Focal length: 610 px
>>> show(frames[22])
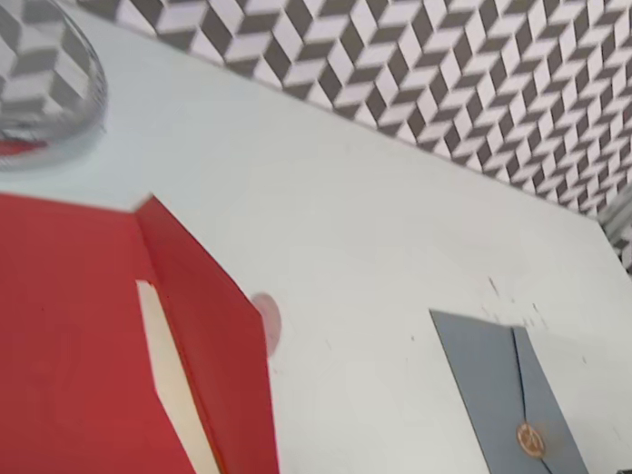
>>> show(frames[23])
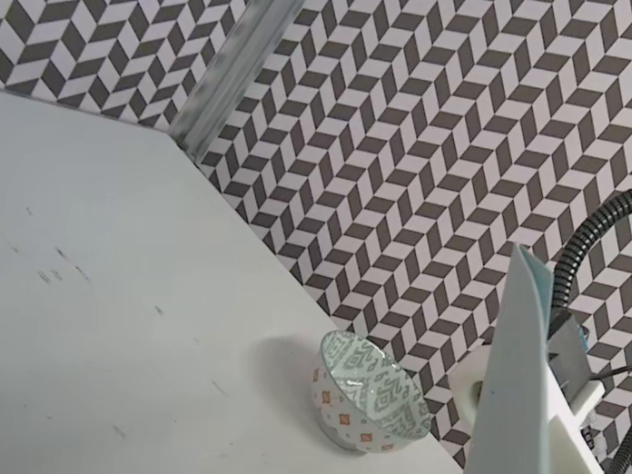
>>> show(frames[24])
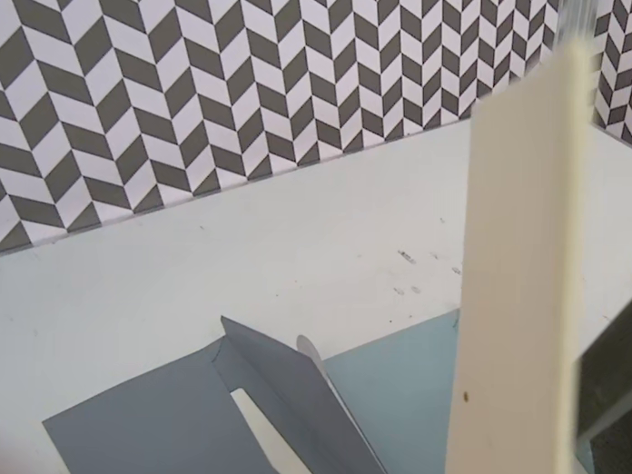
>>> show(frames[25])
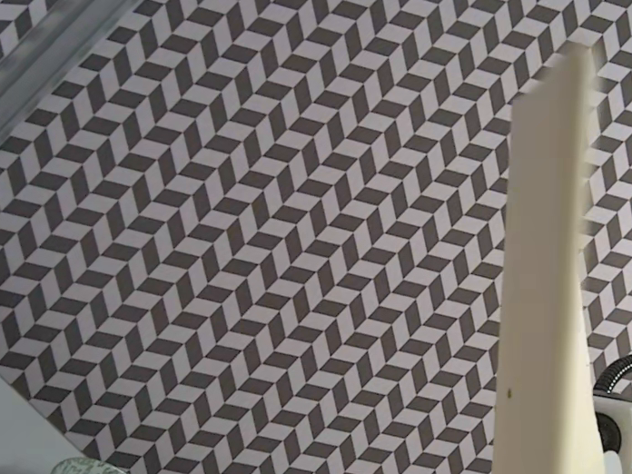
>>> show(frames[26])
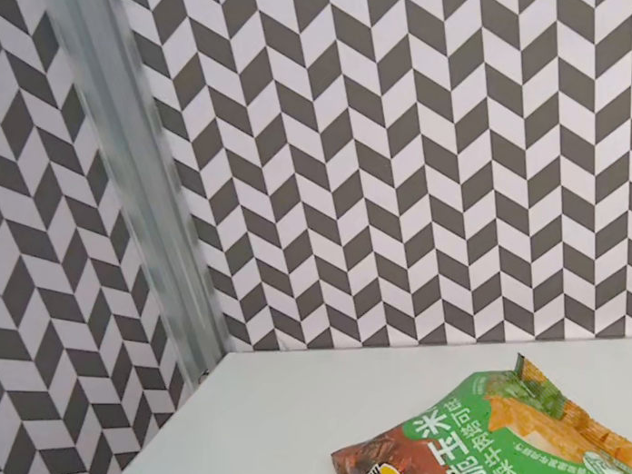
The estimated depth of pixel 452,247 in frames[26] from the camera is 19 inches.
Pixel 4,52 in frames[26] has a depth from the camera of 18 inches.
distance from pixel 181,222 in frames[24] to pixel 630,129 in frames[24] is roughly 20 inches
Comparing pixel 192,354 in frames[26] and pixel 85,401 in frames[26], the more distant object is pixel 192,354 in frames[26].
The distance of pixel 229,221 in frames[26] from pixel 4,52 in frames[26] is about 6 inches.
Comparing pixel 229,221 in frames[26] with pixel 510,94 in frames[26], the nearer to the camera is pixel 510,94 in frames[26].
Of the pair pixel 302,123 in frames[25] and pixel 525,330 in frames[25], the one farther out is pixel 302,123 in frames[25].
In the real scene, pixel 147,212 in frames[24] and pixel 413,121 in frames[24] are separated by 11 inches, point to point.
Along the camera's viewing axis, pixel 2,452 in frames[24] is 15 inches out.
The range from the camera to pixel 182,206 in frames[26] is 21 inches.
